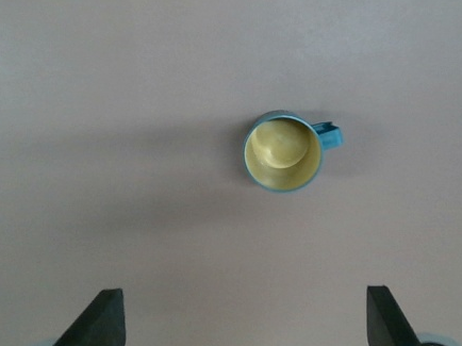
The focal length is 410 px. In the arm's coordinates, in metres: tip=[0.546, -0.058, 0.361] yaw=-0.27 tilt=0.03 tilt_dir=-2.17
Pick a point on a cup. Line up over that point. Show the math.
Cup: at (285, 147)
Where the gripper would land: (264, 150)
Offset right in the image ≈ 0.027 m
Offset up in the image ≈ 0.004 m
Image right, in the arm's axes = (cos(yaw), sin(yaw)) = (cos(-0.27), sin(-0.27)) = (0.964, -0.267)
Image up, in the arm's axes = (-sin(yaw), cos(yaw)) = (0.267, 0.964)
Move = offset right · image right + offset up · image up = 0.027 · (0.964, -0.267) + 0.004 · (0.267, 0.964) = (0.027, -0.003) m
Target = tip + move = (0.546, -0.058) + (0.027, -0.003) = (0.573, -0.061) m
Length of the move = √(0.027² + (-0.003)²) = 0.027 m
Lined up to begin with (within 0.02 m)? 0.027 ≥ 0.02, so no
